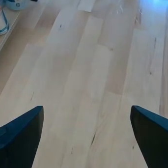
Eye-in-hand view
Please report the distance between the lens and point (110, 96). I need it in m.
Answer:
0.398 m
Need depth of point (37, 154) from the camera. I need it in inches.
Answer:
12.8 in
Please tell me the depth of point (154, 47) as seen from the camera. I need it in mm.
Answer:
474 mm
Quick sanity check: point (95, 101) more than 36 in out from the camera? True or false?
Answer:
false
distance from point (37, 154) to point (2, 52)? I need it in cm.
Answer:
27.7 cm
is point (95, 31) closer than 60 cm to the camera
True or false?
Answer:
true
